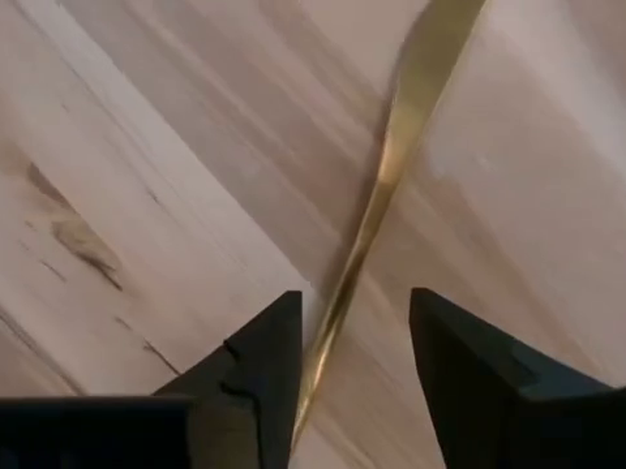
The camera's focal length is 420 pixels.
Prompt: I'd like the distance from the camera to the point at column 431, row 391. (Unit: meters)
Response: 0.089

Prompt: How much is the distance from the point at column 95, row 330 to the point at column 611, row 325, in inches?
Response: 6.5

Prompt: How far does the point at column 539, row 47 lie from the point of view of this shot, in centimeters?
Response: 11.4

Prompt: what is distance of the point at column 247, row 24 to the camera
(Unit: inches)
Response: 4.9

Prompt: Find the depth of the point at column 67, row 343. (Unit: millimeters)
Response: 150

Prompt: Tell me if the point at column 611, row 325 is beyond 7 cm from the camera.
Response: Yes.

